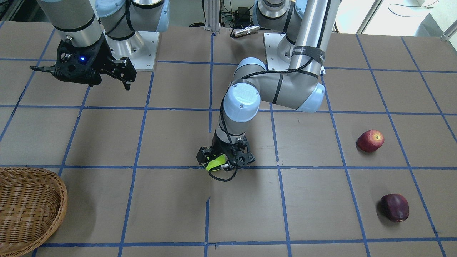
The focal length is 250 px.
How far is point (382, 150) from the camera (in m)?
0.913
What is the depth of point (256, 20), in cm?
98.1
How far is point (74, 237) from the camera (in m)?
0.720
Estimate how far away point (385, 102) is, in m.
1.035
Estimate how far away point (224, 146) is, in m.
0.632
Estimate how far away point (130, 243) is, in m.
0.725
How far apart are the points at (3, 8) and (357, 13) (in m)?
3.429
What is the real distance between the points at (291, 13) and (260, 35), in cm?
26.3
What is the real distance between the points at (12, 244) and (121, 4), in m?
0.824
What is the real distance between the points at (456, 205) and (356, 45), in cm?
77.0
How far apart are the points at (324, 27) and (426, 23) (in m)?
2.774
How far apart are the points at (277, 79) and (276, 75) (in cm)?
1.0
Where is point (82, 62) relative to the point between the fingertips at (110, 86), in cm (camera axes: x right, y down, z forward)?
2.7, -1.6, -16.8
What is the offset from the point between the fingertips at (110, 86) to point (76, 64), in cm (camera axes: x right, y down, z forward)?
2.2, -0.9, -17.8
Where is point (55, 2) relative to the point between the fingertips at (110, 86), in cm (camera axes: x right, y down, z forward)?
3.5, -8.7, -25.5
